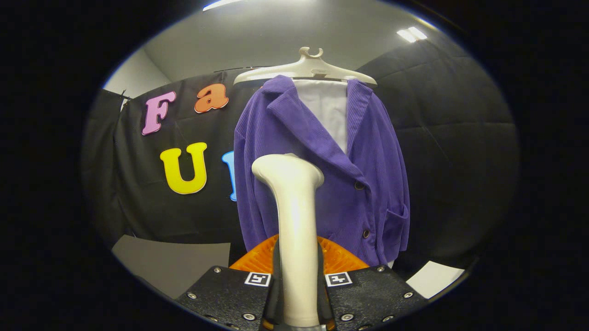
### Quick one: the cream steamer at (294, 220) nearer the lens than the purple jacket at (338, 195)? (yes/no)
yes

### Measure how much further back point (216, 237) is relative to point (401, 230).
Around 40.8 centimeters, I think.

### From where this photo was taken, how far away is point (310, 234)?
11.0 centimeters from the camera.

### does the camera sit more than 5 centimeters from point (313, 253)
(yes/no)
yes

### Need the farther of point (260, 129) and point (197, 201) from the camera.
I think point (197, 201).

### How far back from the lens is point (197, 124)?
About 69.4 centimeters.

